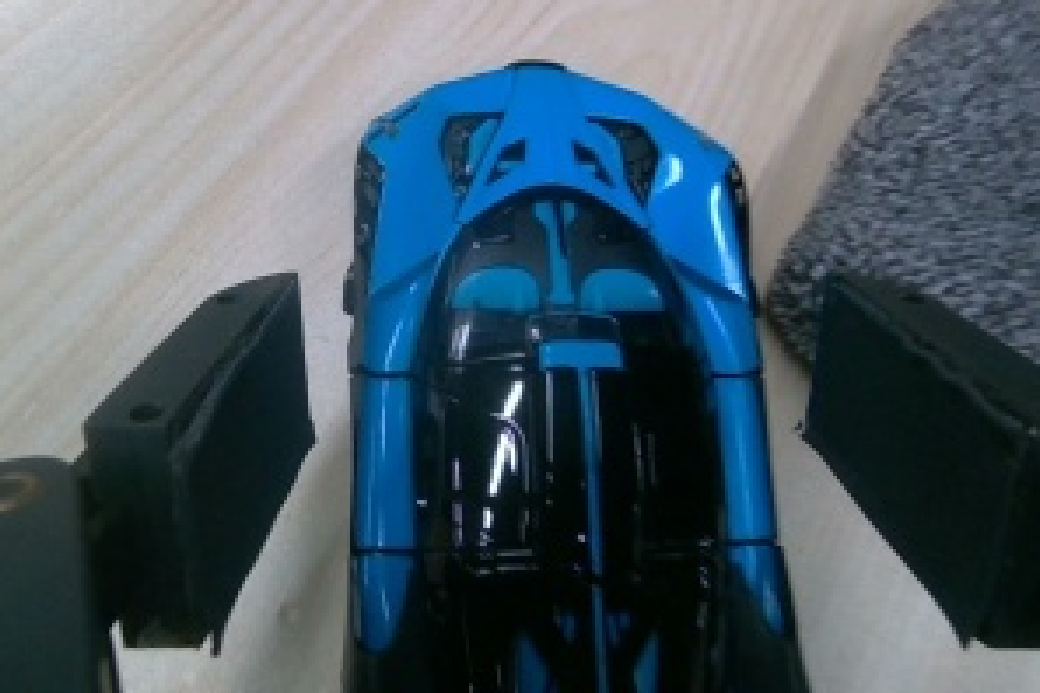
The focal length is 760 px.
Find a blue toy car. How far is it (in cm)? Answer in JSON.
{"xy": [569, 554], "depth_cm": 8.6}
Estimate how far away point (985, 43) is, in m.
0.147
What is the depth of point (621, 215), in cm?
10.3
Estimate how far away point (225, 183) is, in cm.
14.7
